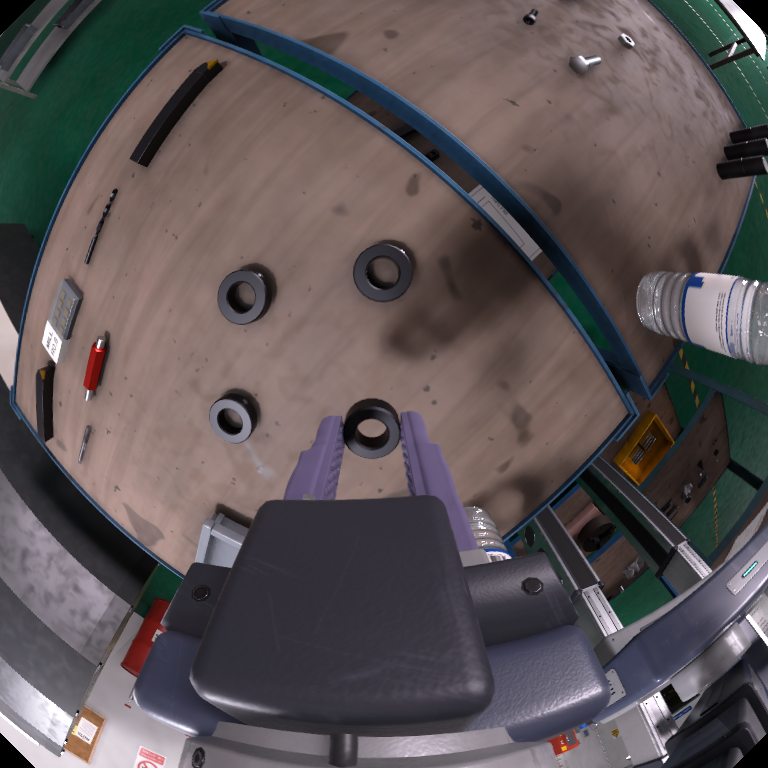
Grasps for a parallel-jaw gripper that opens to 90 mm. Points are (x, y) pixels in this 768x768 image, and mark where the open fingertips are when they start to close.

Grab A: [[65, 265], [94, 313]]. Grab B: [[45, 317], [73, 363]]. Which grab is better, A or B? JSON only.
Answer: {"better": "B", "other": "slips"}

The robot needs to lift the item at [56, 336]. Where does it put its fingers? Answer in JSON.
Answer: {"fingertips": [[52, 305], [75, 338]]}

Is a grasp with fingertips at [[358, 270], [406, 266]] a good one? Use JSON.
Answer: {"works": false, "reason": "too_narrow"}

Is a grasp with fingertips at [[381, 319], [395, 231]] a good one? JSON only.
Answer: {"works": true}

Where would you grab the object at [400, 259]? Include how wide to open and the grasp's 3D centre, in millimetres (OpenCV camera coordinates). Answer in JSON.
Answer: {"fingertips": [[344, 254], [420, 294]], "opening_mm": 63, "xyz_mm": [-1, -80, 218]}

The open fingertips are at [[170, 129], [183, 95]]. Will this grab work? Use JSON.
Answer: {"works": false, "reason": "too_narrow"}

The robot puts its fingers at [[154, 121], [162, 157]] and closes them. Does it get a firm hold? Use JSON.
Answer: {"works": true}

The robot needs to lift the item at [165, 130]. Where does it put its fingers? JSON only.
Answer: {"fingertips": [[159, 107], [188, 126]]}

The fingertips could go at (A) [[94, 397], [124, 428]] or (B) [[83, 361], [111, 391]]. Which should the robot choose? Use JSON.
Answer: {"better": "B", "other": "finger_hits_object"}

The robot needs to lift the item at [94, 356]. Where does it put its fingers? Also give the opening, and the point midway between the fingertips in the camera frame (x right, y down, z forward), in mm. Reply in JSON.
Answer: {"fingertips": [[83, 363], [114, 379]], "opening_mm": 57, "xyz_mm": [-299, -13, 230]}

